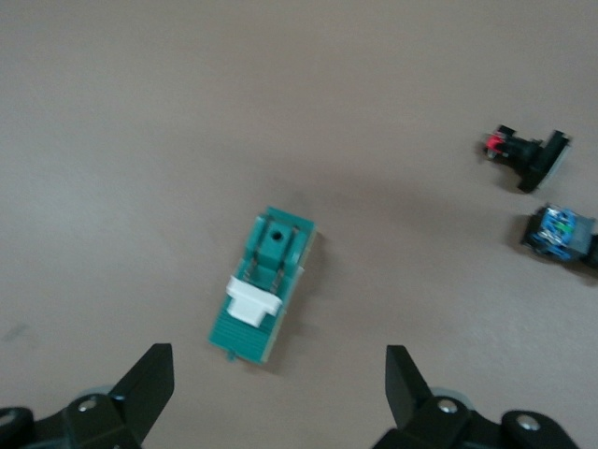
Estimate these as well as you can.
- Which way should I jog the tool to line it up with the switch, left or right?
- Left
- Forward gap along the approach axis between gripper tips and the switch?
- 11.4 centimetres
